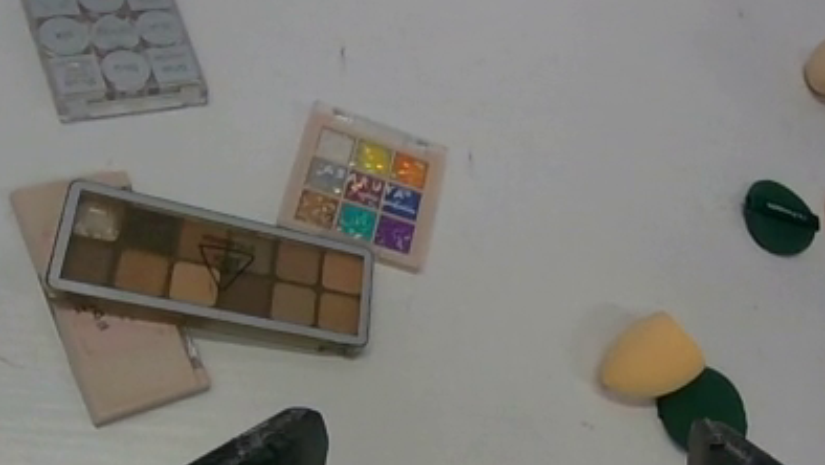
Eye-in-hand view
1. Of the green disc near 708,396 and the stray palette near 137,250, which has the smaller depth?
The stray palette.
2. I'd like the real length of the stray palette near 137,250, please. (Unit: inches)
Around 5.0 in.
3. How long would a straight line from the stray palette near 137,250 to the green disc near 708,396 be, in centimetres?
Around 28.5 cm.
